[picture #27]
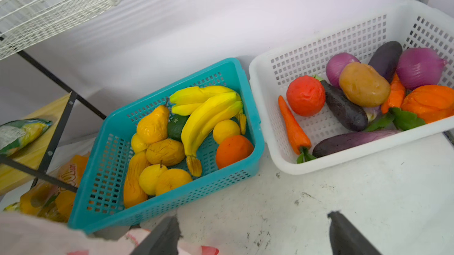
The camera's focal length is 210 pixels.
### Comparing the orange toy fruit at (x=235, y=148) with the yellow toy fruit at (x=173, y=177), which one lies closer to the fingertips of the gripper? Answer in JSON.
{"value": "orange toy fruit"}

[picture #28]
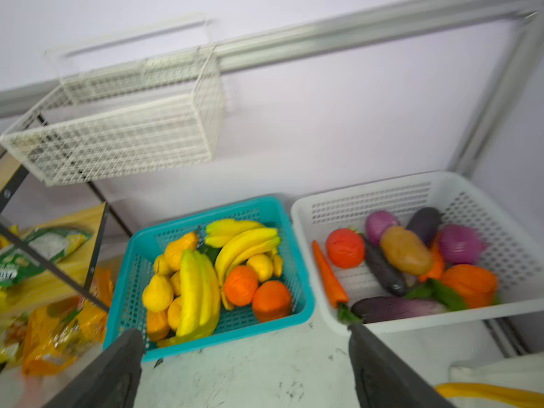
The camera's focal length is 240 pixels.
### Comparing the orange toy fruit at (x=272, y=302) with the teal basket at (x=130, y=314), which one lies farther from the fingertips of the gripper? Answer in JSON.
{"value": "teal basket"}

